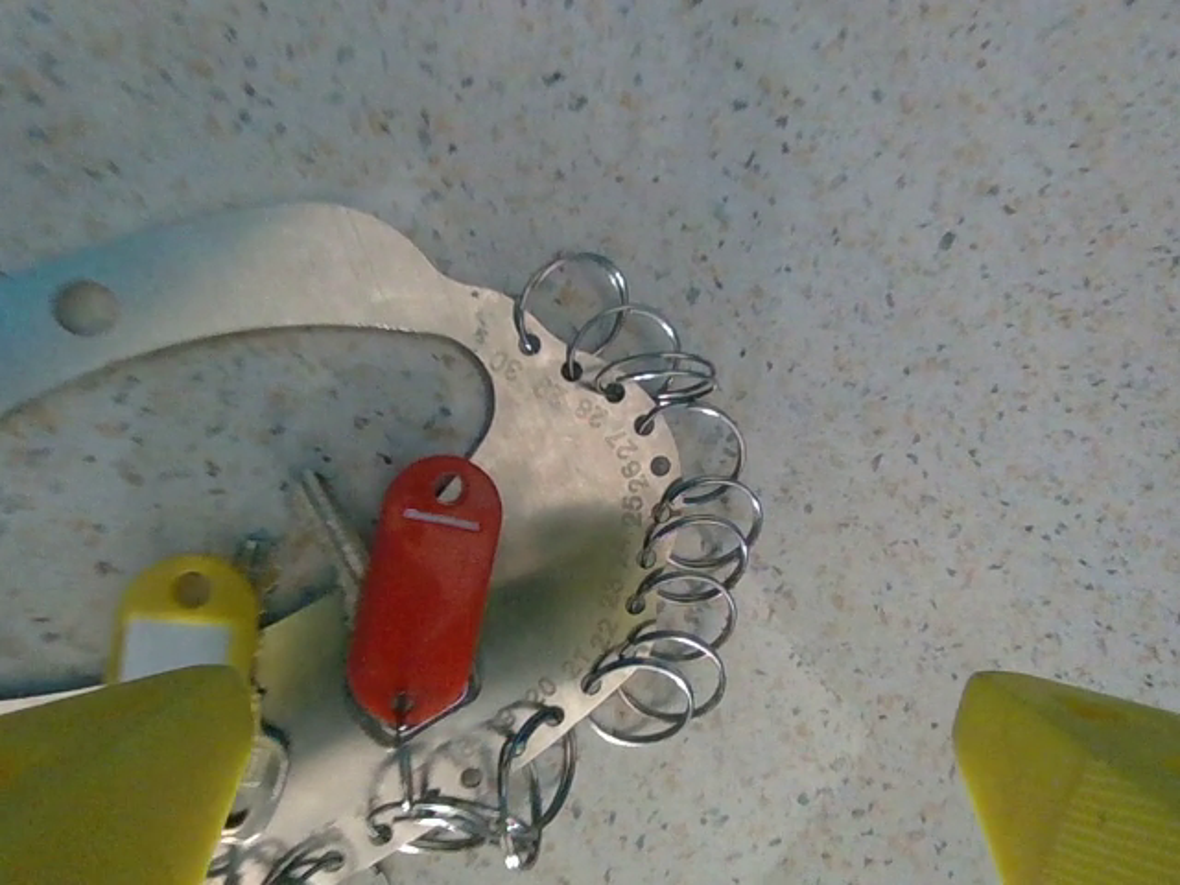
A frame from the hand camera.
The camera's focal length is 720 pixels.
In the real world, how wide is the red-tagged key @ (423, 585)? (Unit: cm) No need to be exact. Leave out the unit.
Answer:
2
Quick one: depth of the yellow-tagged key @ (183, 618)? (Unit: cm) No need to be exact. Leave out the unit.
Answer:
12
How big is the red-tagged key @ (423, 585) along its longest side? (Unit: cm) No need to be exact. Leave out the unit.
Answer:
5
